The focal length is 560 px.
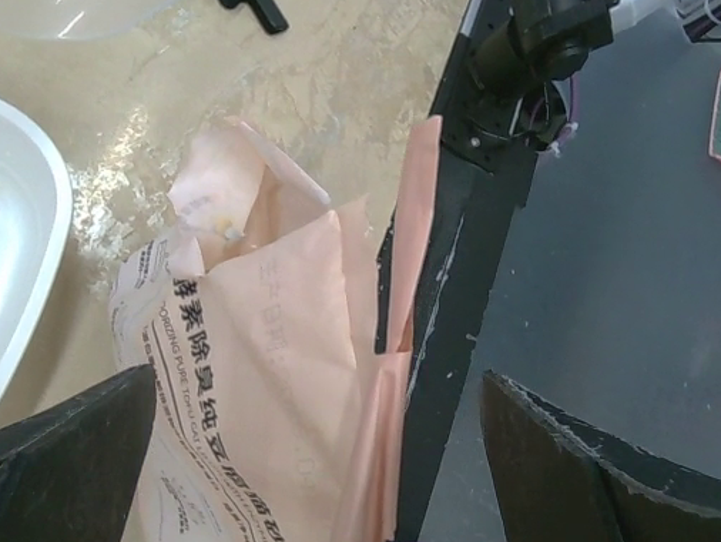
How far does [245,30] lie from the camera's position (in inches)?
18.39

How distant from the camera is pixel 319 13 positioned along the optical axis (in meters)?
0.502

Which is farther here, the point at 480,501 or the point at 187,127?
the point at 480,501

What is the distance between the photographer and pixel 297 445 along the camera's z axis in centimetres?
17.3

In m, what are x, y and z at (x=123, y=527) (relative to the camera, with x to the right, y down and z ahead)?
(-0.054, 0.059, 0.123)

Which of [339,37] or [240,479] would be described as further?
[339,37]

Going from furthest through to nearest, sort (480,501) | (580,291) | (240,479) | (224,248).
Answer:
1. (580,291)
2. (480,501)
3. (224,248)
4. (240,479)

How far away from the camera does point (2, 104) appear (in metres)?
0.302

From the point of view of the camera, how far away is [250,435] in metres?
0.189

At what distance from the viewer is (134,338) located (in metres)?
0.241

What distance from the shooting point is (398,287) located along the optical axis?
0.148m

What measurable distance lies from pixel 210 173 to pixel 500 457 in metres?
0.192

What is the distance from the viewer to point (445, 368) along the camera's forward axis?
1.562ft

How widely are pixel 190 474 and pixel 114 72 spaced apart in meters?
0.319

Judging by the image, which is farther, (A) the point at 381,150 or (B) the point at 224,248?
(A) the point at 381,150

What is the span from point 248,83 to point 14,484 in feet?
1.387

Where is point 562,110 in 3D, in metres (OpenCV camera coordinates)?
(0.210, -0.167, 0.587)

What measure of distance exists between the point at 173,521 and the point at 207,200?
14.9 centimetres

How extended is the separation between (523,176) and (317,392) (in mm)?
446

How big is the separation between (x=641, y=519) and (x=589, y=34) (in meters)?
0.454

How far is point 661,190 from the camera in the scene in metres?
0.646

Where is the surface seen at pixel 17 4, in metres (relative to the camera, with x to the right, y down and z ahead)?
(-0.102, -0.079, 0.163)

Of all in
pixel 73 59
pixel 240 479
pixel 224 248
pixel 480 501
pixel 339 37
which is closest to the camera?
pixel 240 479
